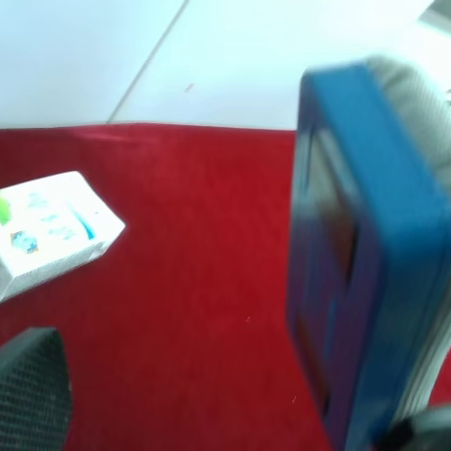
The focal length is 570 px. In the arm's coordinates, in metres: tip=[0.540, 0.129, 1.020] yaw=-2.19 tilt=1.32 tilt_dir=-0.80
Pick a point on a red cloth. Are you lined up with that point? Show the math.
Red cloth: at (170, 323)
Going straight down, the gripper lands at: (305, 359)
Offset right in the image ≈ 0.083 m (measured parallel to the ground, though from here the point appears left of the landing spot)
Offset up in the image ≈ 0.244 m
Image right, in the arm's axes = (cos(yaw), sin(yaw)) = (cos(-2.19), sin(-2.19)) = (-0.580, -0.814)
Image up, in the arm's axes = (-sin(yaw), cos(yaw)) = (0.814, -0.580)
Move = offset right × image right + offset up × image up = 0.083 × (-0.580, -0.814) + 0.244 × (0.814, -0.580) = (0.150, -0.209) m
Goal = tip + move = (0.540, 0.129) + (0.150, -0.209) = (0.690, -0.080) m
Length of the move = √(0.150² + (-0.209)²) = 0.257 m
Lined up (within 0.02 m)? 0.257 ≥ 0.02, so no
